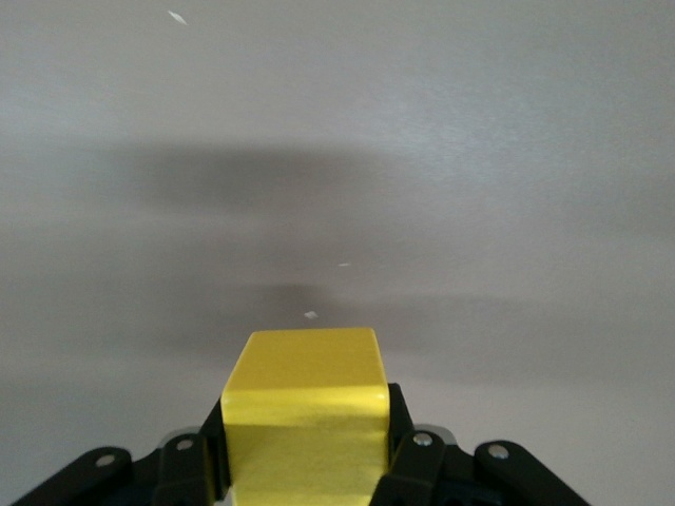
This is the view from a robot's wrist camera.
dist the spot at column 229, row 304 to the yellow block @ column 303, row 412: 14 cm
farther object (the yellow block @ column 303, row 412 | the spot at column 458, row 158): the spot at column 458, row 158
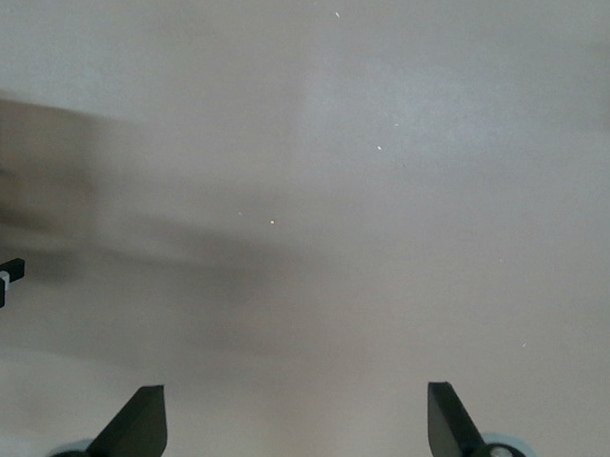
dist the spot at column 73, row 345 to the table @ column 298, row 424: 35 cm
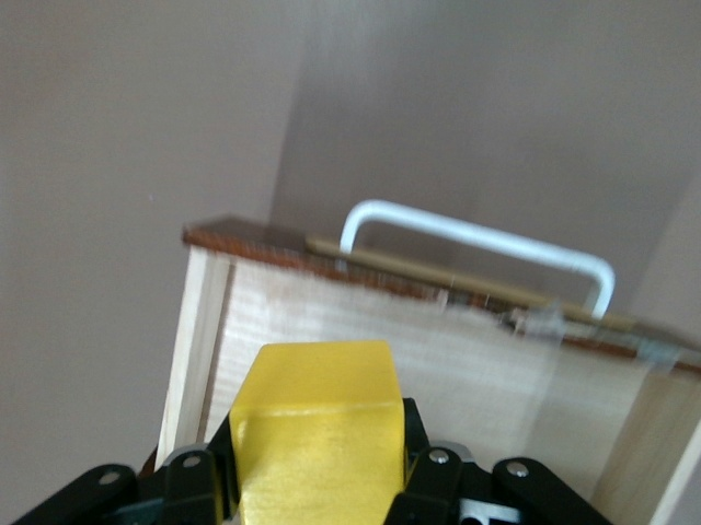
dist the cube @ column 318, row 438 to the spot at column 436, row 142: 30 cm
